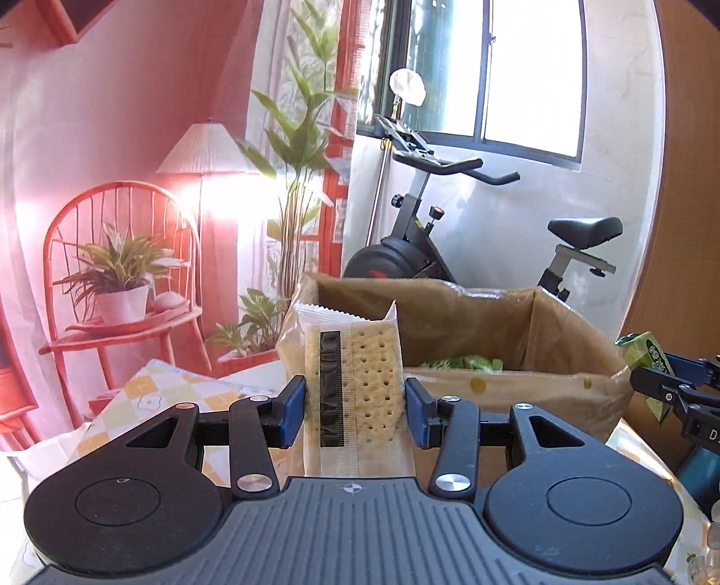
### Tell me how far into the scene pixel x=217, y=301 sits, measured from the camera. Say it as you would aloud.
Eight hundred fifty-eight millimetres

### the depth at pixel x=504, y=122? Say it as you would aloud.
One thousand two hundred forty-four millimetres

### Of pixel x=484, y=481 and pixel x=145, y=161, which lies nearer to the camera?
Pixel x=484, y=481

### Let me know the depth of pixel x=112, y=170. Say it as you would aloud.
Five hundred thirty-three millimetres

